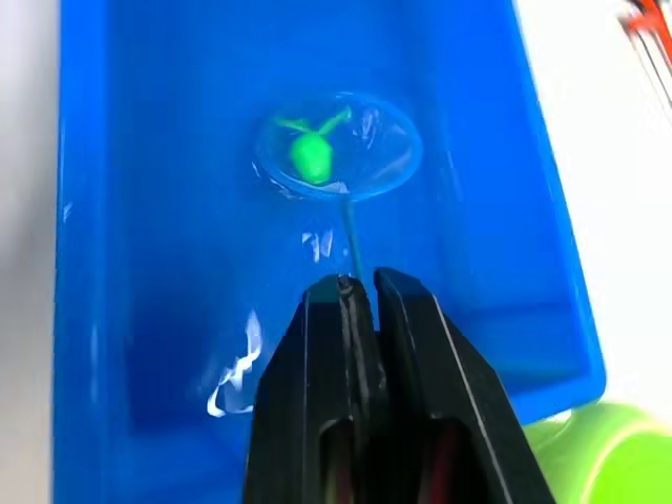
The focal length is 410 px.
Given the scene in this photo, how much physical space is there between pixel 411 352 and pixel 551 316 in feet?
0.537

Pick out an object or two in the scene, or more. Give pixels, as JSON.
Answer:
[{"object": "net", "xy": [338, 143]}, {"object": "green fish", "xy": [312, 156]}]

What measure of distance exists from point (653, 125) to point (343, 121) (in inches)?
18.30

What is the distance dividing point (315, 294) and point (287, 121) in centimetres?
13.6

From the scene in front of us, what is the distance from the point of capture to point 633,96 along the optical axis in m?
0.465

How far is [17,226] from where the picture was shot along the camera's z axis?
159 millimetres

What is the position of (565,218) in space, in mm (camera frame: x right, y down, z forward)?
(112, -14, 199)

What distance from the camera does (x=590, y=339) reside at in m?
0.186

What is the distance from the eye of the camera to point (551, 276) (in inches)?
7.83

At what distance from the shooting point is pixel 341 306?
0.075 metres

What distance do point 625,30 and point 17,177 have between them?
24.85 inches

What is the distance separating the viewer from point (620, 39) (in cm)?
48.3

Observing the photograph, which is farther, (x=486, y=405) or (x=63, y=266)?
(x=63, y=266)

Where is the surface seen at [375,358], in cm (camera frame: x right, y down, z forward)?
(0.6, 1.8, 6.6)

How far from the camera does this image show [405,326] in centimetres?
6.8

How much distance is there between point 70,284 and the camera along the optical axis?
93mm
